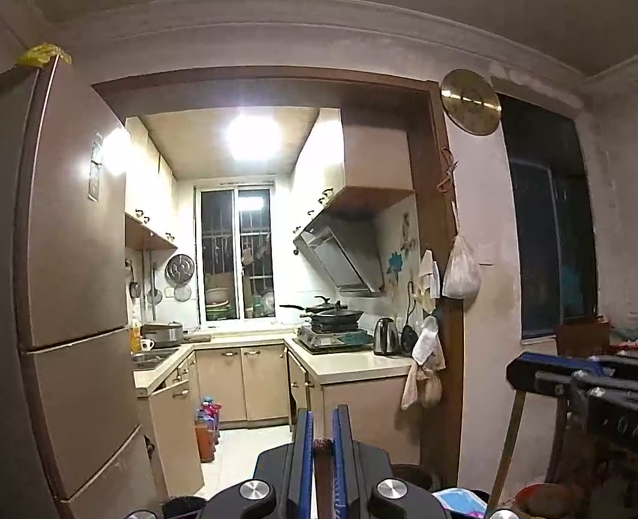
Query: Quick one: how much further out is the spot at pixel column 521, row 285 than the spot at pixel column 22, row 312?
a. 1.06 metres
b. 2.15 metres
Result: a
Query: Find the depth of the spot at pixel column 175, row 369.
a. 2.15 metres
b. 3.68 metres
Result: a
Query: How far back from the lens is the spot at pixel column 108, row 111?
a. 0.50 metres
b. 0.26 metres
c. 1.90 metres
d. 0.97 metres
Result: d
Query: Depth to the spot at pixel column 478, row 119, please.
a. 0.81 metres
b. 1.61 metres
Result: b
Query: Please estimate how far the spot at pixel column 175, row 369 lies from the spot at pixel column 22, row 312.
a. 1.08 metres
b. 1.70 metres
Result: b
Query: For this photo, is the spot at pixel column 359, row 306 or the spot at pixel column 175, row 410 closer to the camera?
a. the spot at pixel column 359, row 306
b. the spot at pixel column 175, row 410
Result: b
